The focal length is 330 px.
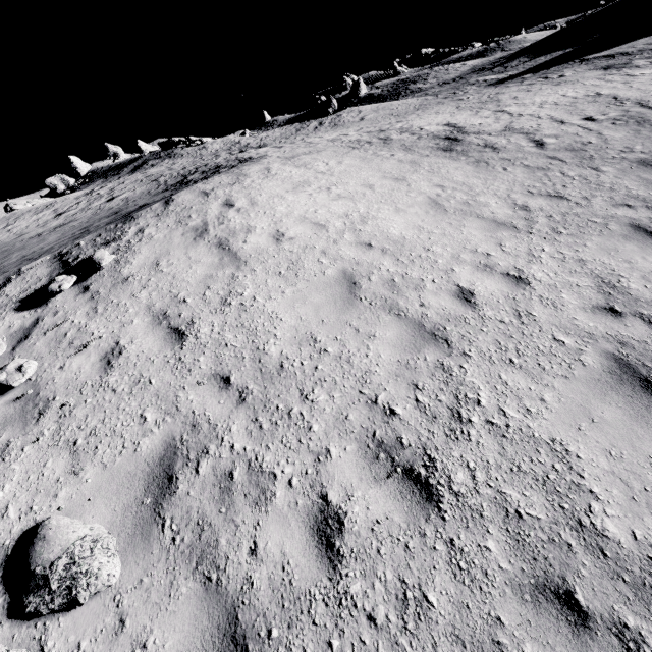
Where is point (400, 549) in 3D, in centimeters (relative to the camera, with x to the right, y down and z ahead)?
(71, 212, 310)

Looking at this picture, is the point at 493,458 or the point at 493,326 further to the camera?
the point at 493,326

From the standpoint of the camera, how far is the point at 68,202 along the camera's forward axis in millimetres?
21688

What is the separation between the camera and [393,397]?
166 inches

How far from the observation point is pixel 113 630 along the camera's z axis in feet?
9.52

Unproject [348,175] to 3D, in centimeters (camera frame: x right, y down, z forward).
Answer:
(78, -510, 1105)

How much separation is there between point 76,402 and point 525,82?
32.6 meters

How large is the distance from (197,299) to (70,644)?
4595 millimetres

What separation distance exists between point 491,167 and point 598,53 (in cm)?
2757

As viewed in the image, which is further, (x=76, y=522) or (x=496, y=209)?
(x=496, y=209)

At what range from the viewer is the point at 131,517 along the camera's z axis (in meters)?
3.53

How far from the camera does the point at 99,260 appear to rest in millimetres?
6723

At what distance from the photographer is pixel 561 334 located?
187 inches

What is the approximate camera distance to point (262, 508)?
3.47 m

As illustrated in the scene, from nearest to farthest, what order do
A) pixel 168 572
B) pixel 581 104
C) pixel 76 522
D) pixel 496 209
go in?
pixel 168 572 → pixel 76 522 → pixel 496 209 → pixel 581 104

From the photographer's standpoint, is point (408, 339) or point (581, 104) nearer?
point (408, 339)

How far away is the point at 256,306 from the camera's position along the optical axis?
5773 millimetres

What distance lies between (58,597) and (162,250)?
6.29 metres

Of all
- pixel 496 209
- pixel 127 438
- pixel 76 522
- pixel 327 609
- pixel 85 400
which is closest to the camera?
pixel 327 609

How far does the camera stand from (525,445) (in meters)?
3.64

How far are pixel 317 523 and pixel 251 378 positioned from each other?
6.85 feet

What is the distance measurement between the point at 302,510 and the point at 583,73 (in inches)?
1182

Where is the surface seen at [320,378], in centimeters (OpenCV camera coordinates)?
(-8, 73, 454)
